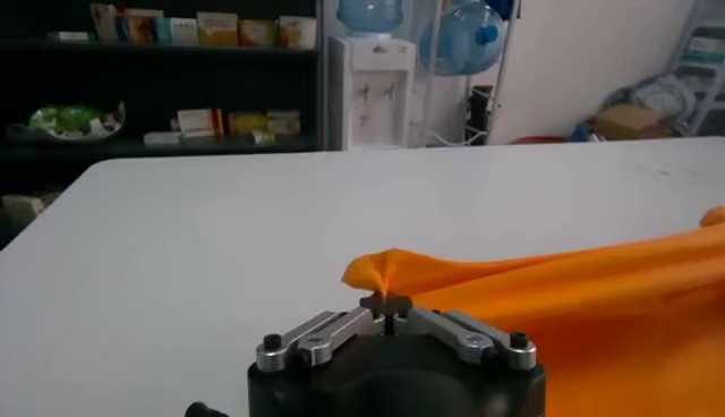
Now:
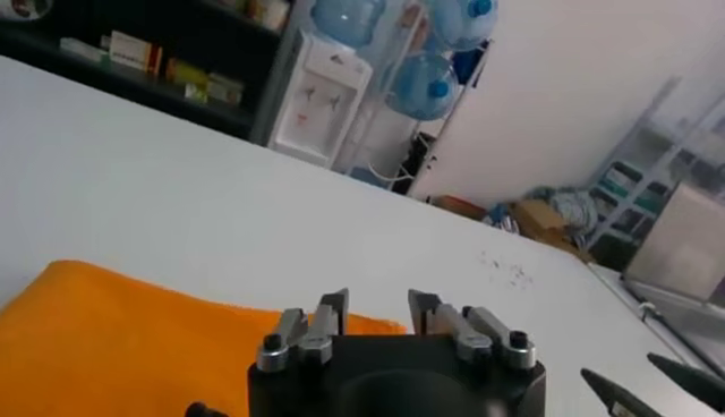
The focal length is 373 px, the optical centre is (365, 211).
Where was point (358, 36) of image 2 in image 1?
[389, 19]
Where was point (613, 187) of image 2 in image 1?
[702, 57]
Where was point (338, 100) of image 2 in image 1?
[392, 88]
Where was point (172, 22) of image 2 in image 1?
[219, 81]
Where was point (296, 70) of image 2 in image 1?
[346, 76]
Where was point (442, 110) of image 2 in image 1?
[497, 53]
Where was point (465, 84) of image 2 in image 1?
[509, 18]
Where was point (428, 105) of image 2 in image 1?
[476, 56]
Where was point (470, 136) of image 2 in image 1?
[524, 70]
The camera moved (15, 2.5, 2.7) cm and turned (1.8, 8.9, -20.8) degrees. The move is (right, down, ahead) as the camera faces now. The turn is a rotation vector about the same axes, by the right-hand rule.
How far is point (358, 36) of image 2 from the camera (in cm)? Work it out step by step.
Match in image 1: (389, 19)
Lens distortion: small
Without the rotation = (389, 19) rotated by (-1.8, -8.9, 20.8) degrees = (395, 46)
Shift in x = 395 - 358 = 37 px
Pixels from centre = 395 - 365 = 30 px
Depth = (focal length * move right - pixels from centre * move ahead) / shift = (373 * 15 - 30 * 2.7) / 37 = (5595 - 81) / 37 = 5514 / 37 = 149.0 cm
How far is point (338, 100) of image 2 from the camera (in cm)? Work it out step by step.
Match in image 1: (392, 88)
Lens distortion: small
Without the rotation = (392, 88) rotated by (-1.8, -8.9, 20.8) degrees = (374, 108)
Shift in x = 374 - 338 = 36 px
Pixels from centre = 374 - 365 = 9 px
Depth = (focal length * move right - pixels from centre * move ahead) / shift = (373 * 15 - 9 * 2.7) / 36 = (5595 - 24.3) / 36 = 5570.7 / 36 = 154.7 cm
